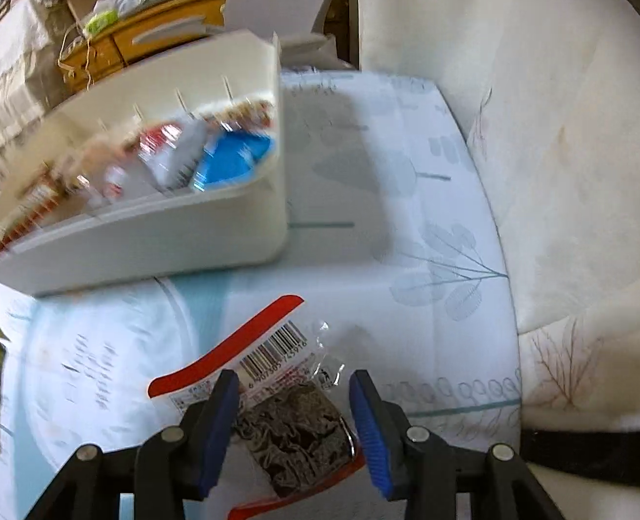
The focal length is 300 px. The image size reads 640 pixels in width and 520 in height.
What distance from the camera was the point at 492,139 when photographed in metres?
0.20

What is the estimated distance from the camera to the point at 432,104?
296 mm

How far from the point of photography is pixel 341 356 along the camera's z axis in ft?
0.56

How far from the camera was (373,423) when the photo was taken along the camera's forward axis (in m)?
0.08

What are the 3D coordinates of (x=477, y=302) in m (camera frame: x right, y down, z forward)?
(0.109, 0.026, 0.184)

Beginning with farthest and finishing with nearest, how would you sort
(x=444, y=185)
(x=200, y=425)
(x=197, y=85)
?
(x=197, y=85) → (x=444, y=185) → (x=200, y=425)

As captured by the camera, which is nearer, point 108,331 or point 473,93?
point 108,331

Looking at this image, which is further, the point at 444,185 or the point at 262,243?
the point at 444,185

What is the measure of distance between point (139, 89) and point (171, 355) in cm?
30.6

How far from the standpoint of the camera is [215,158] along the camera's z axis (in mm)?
166

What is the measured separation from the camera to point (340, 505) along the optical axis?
0.13m

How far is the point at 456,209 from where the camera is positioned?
0.22 meters

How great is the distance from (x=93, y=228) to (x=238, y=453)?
6.11 inches

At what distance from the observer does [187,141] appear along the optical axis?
0.531 feet

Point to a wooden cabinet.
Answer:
(147, 26)

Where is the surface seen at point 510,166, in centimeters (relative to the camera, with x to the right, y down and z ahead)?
(14.0, -7.3, 17.9)

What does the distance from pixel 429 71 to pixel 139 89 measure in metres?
0.35

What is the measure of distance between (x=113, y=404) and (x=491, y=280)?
28.8cm
